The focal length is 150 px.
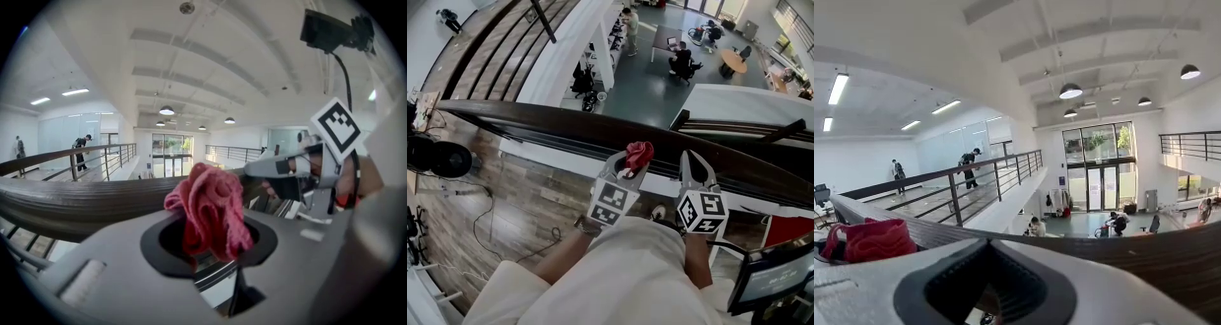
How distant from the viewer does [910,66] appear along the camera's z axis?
1.112 metres

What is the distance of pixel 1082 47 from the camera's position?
10.981ft

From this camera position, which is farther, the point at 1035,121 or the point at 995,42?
the point at 1035,121

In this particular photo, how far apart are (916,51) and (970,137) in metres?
4.083

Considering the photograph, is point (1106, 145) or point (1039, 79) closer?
point (1039, 79)

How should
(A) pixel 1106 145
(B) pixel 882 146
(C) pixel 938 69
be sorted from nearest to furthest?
1. (C) pixel 938 69
2. (B) pixel 882 146
3. (A) pixel 1106 145

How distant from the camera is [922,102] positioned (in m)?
4.549

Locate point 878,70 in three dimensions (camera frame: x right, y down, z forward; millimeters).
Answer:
(-1283, -924, 917)

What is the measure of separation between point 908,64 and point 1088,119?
706.5cm

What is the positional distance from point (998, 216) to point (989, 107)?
2157mm

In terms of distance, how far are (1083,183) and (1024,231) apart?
4.668 m

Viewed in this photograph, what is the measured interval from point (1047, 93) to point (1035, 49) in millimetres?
3030

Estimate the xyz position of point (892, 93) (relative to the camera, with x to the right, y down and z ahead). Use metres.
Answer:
(-3.691, -2.197, 3.304)

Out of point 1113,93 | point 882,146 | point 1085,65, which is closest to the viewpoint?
point 1085,65

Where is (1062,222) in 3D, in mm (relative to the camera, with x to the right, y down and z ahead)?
(2167, 2781, 6651)

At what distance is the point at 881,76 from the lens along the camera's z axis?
245.6 centimetres

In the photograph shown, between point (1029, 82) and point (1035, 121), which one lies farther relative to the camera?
point (1035, 121)

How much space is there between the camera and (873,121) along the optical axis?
4.060 meters

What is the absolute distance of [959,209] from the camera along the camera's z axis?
1756 mm

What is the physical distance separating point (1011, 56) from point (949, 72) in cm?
234.4

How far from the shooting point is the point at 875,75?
7.584 ft

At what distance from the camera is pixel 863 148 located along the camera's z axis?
3.923 m

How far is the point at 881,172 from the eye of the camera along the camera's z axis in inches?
180.14
